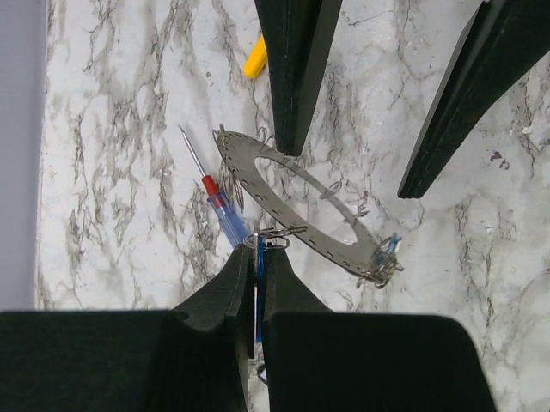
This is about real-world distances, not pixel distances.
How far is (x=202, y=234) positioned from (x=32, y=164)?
32.5cm

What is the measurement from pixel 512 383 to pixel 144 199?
1.559 feet

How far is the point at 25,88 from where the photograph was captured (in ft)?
1.649

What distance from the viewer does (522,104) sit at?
1.006 feet

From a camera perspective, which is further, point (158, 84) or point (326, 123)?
point (158, 84)

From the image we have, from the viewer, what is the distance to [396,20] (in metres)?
0.335

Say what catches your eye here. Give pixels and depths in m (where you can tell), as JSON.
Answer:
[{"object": "white marbled table", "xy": [111, 172], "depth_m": 0.480}, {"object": "small blue-headed silver key", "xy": [259, 262], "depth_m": 0.123}, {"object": "grey perforated flat metal keyring", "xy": [234, 154]}]

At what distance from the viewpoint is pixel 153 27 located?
434 millimetres

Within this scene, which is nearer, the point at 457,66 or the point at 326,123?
the point at 457,66

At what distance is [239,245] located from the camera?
13.6cm

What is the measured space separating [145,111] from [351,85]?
27.2 cm

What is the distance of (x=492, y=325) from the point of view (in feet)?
1.089

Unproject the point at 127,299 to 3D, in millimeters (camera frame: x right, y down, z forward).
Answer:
(-220, 131, 491)

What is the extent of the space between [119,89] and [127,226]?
0.624 feet

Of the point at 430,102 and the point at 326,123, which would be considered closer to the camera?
the point at 430,102

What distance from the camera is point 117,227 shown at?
0.485 metres

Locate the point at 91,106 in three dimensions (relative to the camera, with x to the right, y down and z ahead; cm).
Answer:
(-26.9, -15.1, 48.2)

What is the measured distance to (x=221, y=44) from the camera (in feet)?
1.321
